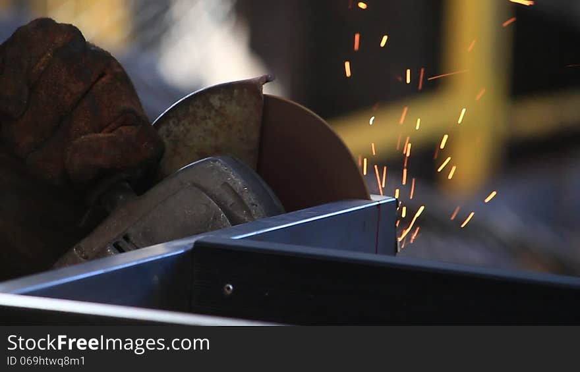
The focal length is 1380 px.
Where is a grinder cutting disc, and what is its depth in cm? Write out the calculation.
Position in the image: (262, 142)
Endpoints: (167, 110), (365, 184)
Size in pixels = sqrt((365 - 167)**2 + (184 - 110)**2) = 211 px
Actual size ~ 20.0 cm
Depth = focal length * actual size / size in pixels = 1380 * 20.0 / 211 = 130.8 cm
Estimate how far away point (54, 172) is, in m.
1.259
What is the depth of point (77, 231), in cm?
130.3
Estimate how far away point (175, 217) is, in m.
1.197
